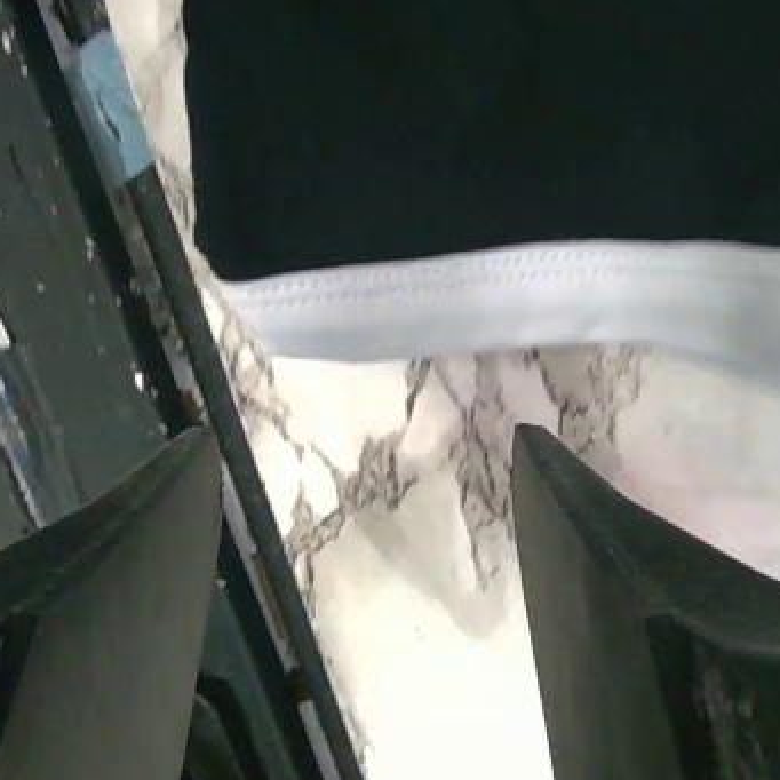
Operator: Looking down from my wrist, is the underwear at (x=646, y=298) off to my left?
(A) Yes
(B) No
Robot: B
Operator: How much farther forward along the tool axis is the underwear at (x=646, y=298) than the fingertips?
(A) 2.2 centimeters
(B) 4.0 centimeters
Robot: A
